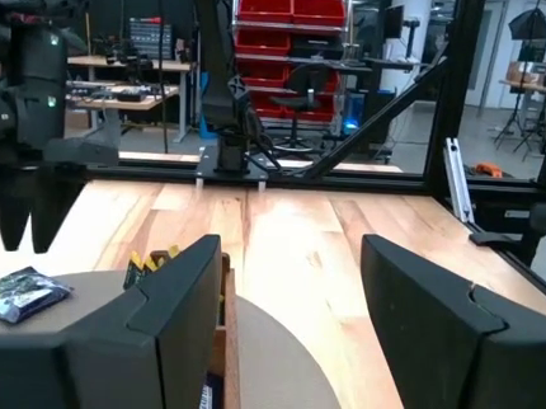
Lining the jaws up with the wooden tray at x=229, y=357 requires a translation of 3 cm to the left and 14 cm down.
In the pointing direction, the distance still to close between the jaws and the wooden tray at x=229, y=357 is 11 cm.
